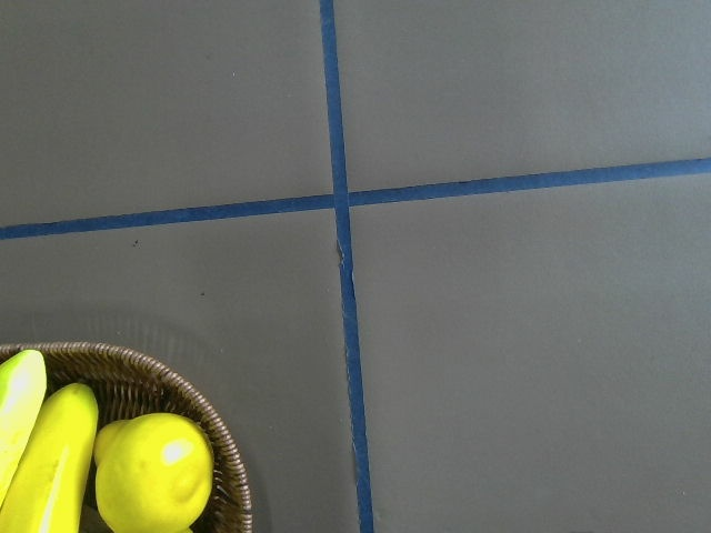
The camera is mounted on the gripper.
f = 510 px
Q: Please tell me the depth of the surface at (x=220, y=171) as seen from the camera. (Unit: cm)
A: Close to 38.2 centimetres.
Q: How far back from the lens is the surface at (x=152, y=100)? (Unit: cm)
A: About 38.7 centimetres from the camera.
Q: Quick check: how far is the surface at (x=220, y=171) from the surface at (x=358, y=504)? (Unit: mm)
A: Estimated: 264 millimetres.
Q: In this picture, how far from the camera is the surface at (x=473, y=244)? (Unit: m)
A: Approximately 0.364 metres.
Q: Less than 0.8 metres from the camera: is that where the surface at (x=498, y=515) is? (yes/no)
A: Yes
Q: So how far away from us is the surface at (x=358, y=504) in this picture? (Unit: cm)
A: 37.2 centimetres from the camera.
